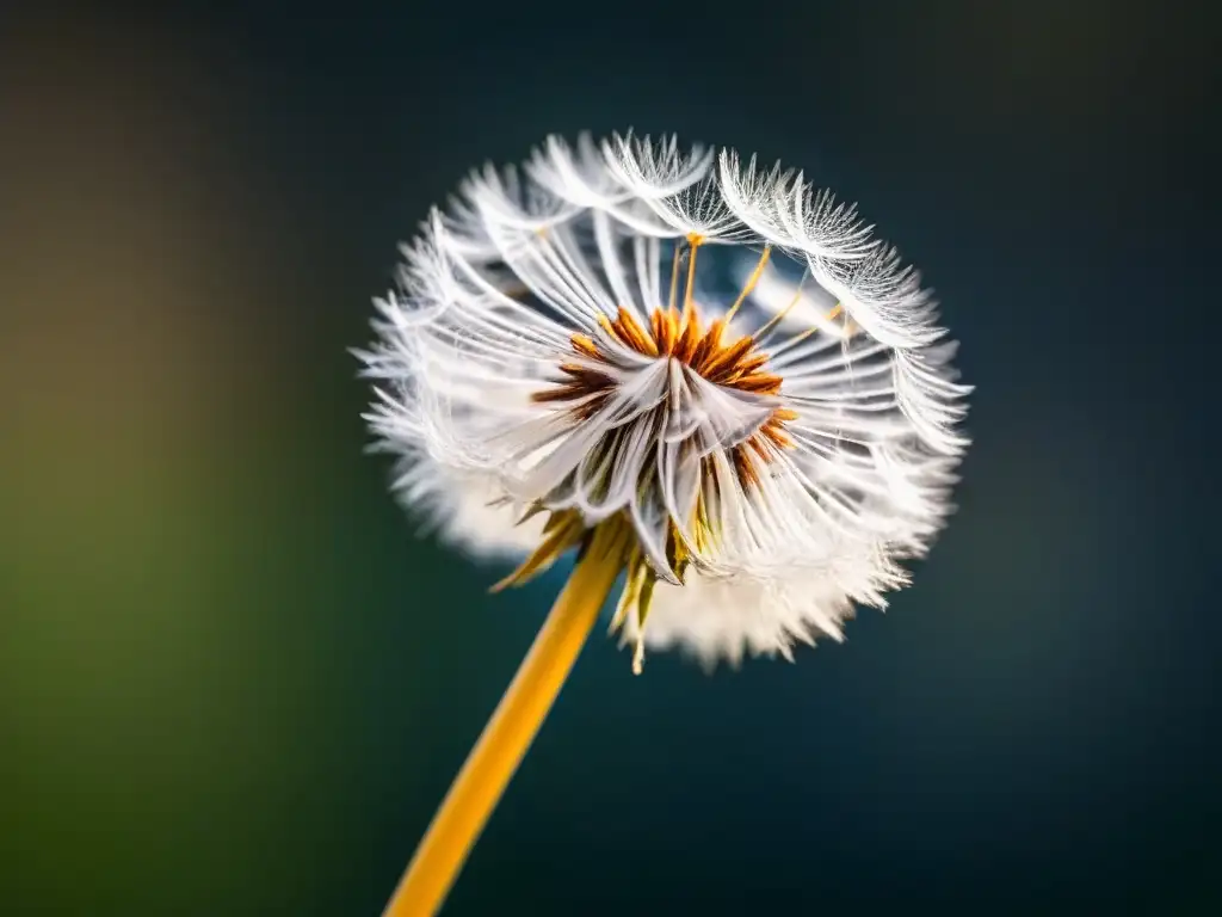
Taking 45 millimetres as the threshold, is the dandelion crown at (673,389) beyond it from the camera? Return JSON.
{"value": true}

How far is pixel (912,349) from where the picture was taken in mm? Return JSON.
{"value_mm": 109}

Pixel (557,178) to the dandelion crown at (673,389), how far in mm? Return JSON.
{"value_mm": 26}

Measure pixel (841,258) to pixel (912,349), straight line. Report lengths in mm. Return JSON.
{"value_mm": 9}

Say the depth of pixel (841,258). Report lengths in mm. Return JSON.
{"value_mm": 105}

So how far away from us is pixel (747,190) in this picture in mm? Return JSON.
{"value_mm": 105}

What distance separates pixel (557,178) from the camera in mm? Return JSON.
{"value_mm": 122}

